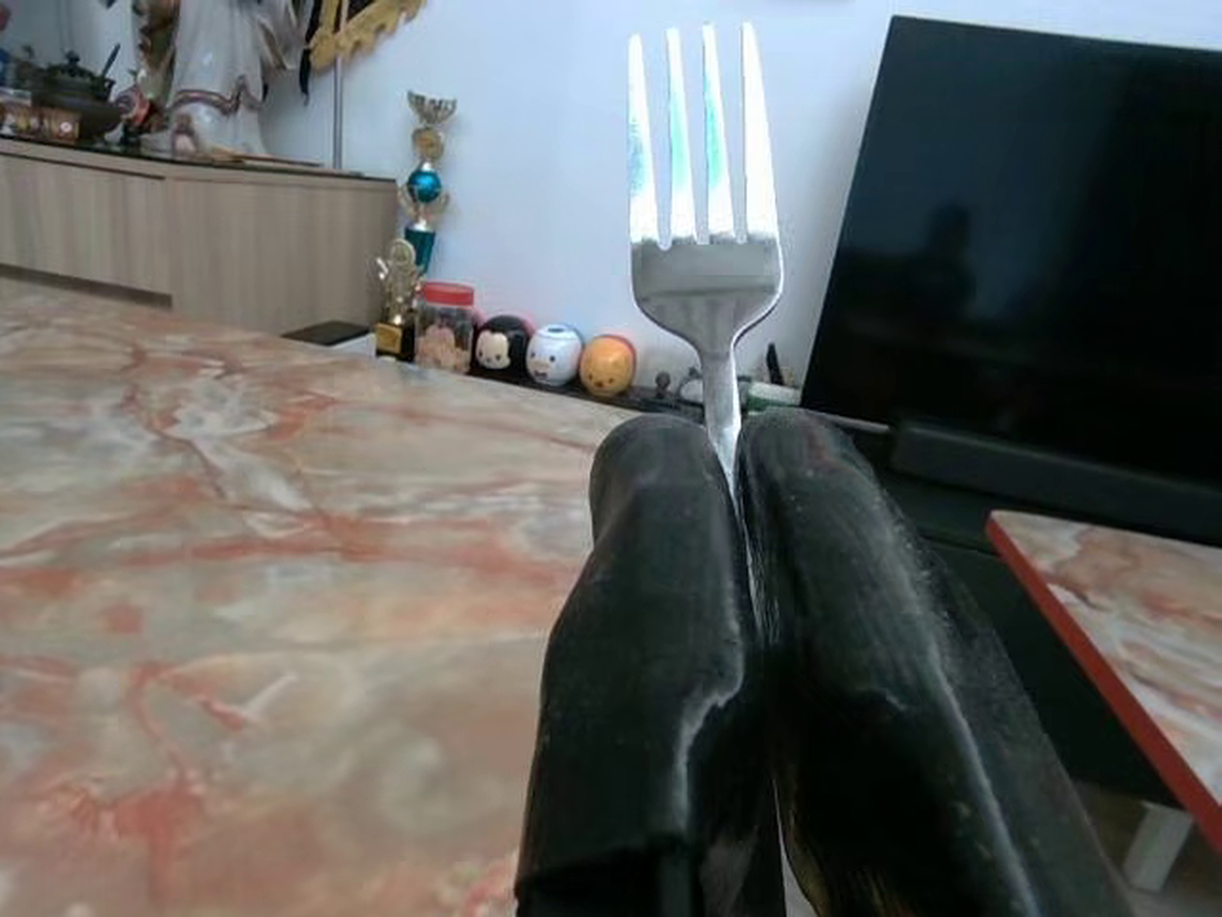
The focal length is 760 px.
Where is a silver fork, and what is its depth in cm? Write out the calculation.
Location: (707, 291)
Edge pixels: (633, 256), (780, 249)
Span in the image = √((780 - 633)² + (256 - 249)²) = 147 px
Physical span ≈ 2.3 cm
Distance = focal length × physical span / span in the image = 760 × 2.3 / 147 = 11.9 cm
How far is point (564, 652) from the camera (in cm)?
6.3
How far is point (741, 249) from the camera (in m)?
0.115
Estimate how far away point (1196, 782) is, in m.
0.354
